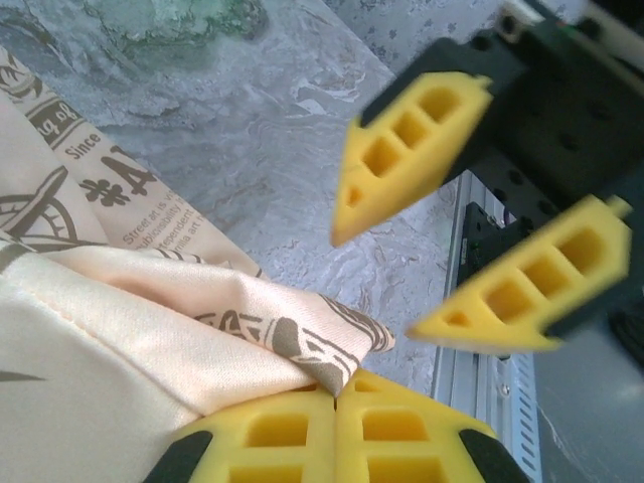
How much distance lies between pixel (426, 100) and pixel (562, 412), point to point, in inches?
It's about 15.9 inches.

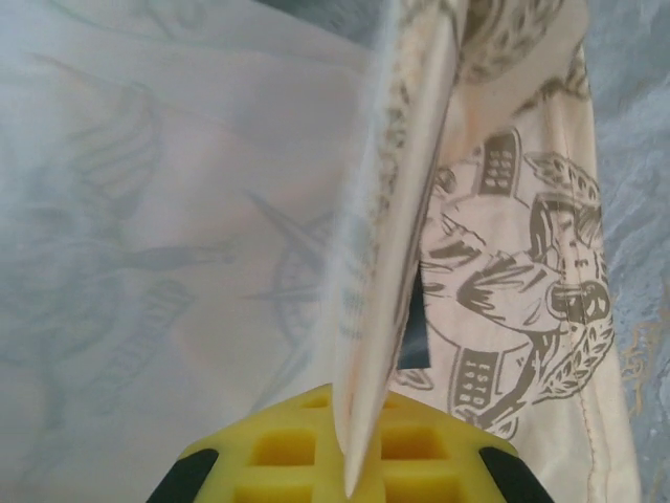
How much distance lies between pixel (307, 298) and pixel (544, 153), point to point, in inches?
It's about 5.0 inches.

